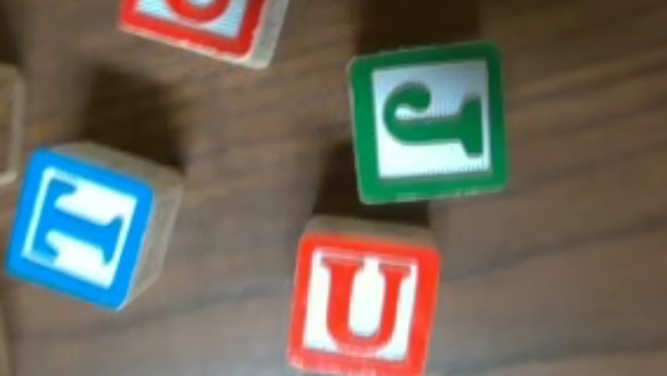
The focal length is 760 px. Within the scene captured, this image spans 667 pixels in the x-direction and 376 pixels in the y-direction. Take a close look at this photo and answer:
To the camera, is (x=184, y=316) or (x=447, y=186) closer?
(x=447, y=186)

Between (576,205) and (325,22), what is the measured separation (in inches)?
2.93

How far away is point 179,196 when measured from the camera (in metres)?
0.190

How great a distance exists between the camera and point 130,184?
0.542 ft

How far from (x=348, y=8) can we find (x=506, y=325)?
87 mm

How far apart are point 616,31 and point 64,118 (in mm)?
135

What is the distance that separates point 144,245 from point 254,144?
0.137ft

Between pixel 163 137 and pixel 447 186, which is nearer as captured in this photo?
pixel 447 186

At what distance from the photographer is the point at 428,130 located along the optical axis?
161 mm

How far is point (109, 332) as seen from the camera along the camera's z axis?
0.200 meters

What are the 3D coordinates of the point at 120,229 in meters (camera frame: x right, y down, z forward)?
(-0.048, 0.009, 0.166)

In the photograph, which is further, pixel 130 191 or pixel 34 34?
pixel 34 34

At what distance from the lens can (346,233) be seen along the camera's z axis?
0.167 metres

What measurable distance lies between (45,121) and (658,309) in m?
0.160

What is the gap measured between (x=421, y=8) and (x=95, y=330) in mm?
118

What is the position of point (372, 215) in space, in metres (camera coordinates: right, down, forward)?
(0.009, 0.007, 0.194)

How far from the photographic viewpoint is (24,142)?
0.196 m

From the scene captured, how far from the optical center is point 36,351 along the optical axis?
0.201 m

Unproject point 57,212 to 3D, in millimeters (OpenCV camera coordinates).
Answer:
(-62, 5, 166)

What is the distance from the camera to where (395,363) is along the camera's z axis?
16.6 cm

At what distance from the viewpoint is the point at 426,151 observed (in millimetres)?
161
